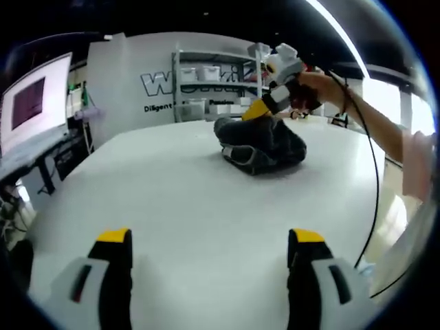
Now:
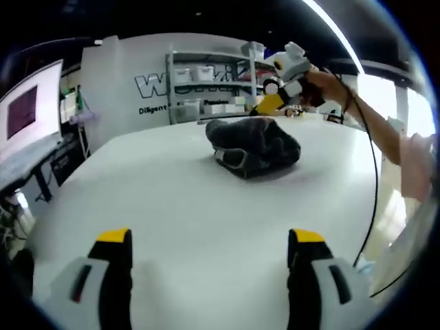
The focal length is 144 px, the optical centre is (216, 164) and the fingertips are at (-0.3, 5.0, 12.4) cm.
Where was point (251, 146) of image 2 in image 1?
[260, 143]
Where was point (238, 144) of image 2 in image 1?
[247, 141]
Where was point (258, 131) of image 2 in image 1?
[267, 128]
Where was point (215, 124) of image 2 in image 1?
[223, 121]
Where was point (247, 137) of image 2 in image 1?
[256, 134]
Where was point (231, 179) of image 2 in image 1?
[238, 175]
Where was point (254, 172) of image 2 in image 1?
[261, 169]
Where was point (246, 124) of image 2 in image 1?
[255, 121]
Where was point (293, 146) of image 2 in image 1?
[300, 146]
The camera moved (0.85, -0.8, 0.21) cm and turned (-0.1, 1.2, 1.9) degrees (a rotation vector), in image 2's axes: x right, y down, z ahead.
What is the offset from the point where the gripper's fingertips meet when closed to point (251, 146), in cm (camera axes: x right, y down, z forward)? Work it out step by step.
In image 1: (260, 143)
Lens distortion: small
With the camera's turn undone = (260, 143) rotated by (0.1, -1.2, -1.9) degrees = (256, 141)
Parallax in x = 256 − 251 = 5 px, too small to triangulate
Depth by eye ≈ 23.2 cm
Right of the camera ≈ 5.9 cm
Down from the camera ≈ -3.0 cm
From the fingertips = (right, down, depth) − fingertips = (5.9, -3.0, 23.2) − (-0.3, 5.0, 12.4) = (6.2, -8.0, 10.8) cm
Between the fingers? no
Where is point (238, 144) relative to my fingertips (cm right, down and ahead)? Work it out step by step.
In image 1: (247, 141)
Lens distortion: small
With the camera's turn undone = (247, 141) rotated by (0.1, -1.2, -1.9) degrees = (243, 140)
Parallax in x = 243 − 238 = 5 px, too small to triangulate
Depth by eye ≈ 25.3 cm
Right of the camera ≈ 4.1 cm
Down from the camera ≈ -3.7 cm
From the fingertips = (right, down, depth) − fingertips = (4.1, -3.7, 25.3) − (-0.3, 5.0, 12.4) = (4.4, -8.7, 12.9) cm
Between the fingers? no
